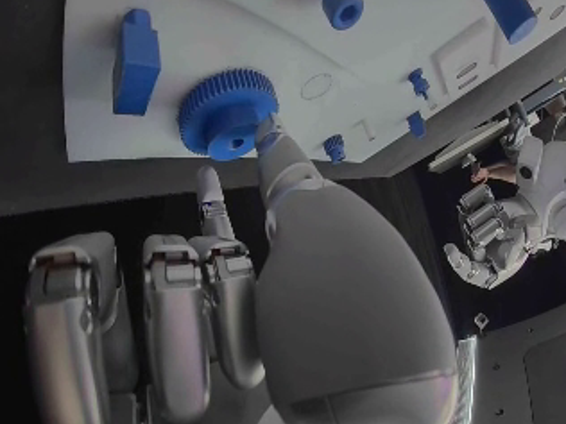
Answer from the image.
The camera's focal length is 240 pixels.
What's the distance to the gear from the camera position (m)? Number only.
0.12
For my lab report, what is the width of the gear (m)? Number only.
0.05
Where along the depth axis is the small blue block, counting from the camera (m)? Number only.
0.06
